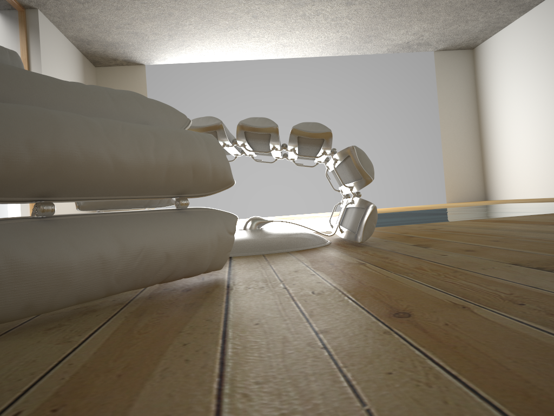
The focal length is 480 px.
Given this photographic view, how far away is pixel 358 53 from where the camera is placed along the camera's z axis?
7.54 m

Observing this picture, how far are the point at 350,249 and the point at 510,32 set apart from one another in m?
6.60

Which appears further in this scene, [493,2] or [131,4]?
[493,2]

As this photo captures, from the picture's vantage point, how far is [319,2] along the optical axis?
553 cm

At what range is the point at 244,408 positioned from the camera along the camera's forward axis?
33 centimetres

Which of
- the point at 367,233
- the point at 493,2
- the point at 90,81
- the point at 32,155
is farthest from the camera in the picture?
the point at 90,81

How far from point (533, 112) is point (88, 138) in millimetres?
6793

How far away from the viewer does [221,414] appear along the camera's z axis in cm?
32

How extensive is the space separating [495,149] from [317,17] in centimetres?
348

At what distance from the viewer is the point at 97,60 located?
6938 mm

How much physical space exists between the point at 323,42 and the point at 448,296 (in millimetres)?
6679

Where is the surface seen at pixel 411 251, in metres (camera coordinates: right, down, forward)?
(0.34, 0.15, 1.20)

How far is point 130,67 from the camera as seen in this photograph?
7.29 meters

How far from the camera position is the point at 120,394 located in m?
0.37

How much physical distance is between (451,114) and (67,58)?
5687 mm

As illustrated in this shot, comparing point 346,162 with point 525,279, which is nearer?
point 525,279

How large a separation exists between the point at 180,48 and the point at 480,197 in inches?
203

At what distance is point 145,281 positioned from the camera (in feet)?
2.57

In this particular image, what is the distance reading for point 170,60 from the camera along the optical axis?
23.6ft

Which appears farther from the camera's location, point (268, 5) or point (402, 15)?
point (402, 15)

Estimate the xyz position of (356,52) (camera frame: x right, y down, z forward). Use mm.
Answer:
(1241, -2195, 7456)

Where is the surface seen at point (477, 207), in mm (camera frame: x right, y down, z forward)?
(1872, 126, 4466)

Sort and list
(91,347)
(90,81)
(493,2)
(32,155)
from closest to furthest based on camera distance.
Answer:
(91,347), (32,155), (493,2), (90,81)
